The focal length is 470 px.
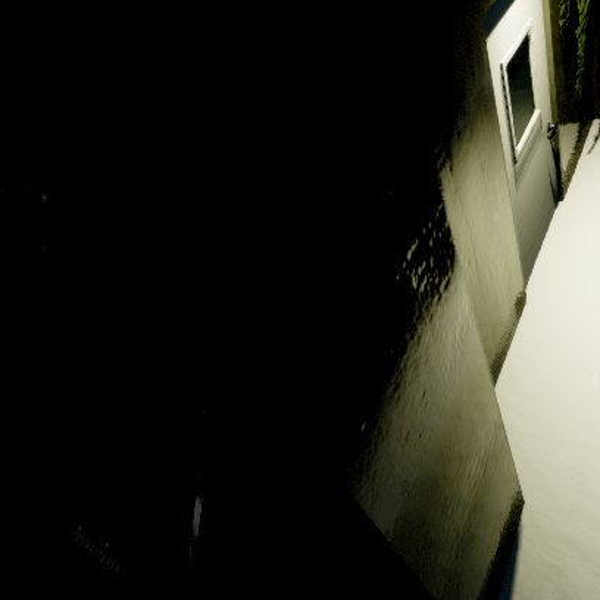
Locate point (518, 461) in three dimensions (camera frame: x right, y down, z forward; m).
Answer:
(1.54, 1.12, 3.11)

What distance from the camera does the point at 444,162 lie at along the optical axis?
8.13 ft

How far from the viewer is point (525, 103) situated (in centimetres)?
365

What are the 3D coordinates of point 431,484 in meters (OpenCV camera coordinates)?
(0.50, 0.68, 1.69)

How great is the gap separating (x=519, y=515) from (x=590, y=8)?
4333 mm

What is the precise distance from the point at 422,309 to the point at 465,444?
795 millimetres

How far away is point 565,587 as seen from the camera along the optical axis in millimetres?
2516

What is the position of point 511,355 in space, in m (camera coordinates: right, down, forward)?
(1.78, 0.46, 3.73)

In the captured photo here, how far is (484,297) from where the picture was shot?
3187mm

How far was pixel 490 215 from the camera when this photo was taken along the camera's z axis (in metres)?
3.10

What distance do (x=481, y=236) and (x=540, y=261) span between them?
172 cm

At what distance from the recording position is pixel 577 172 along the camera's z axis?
16.4ft

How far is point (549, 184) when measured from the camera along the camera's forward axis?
4.42m

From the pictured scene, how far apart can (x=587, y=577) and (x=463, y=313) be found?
6.48ft

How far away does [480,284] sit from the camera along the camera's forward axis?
10.1 ft

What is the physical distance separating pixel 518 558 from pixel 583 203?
3.62 meters

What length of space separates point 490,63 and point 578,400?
244cm

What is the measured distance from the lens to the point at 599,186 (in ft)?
15.4
